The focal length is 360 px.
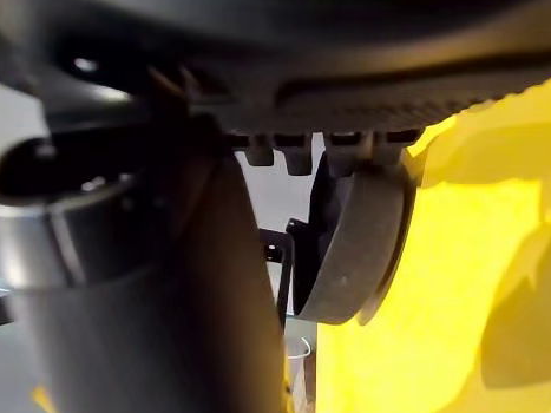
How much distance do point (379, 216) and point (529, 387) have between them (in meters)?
0.113

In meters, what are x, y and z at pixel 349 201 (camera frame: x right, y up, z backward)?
(0.044, 0.003, -0.208)

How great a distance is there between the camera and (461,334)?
14.2 cm

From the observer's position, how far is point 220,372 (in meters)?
0.058

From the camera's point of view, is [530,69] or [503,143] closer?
[530,69]

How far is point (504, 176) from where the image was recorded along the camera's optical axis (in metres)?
0.133

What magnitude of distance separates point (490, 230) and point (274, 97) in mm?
113

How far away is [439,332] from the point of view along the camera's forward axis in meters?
0.157

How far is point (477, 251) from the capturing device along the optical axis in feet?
0.464

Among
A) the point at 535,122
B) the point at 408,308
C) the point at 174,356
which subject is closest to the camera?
the point at 174,356

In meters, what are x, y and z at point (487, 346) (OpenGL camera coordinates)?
(0.077, -0.051, -0.127)

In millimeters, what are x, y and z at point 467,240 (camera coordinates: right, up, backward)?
(82, -14, -149)

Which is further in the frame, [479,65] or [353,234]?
[353,234]

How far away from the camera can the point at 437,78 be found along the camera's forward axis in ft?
0.203

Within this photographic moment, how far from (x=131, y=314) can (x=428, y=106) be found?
6.4cm

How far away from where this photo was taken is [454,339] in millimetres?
146

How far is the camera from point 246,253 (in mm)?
65

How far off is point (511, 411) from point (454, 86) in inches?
4.33

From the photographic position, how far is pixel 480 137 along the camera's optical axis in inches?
5.99

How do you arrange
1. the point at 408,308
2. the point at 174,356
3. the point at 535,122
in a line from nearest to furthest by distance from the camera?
the point at 174,356
the point at 535,122
the point at 408,308

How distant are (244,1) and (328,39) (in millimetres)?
14
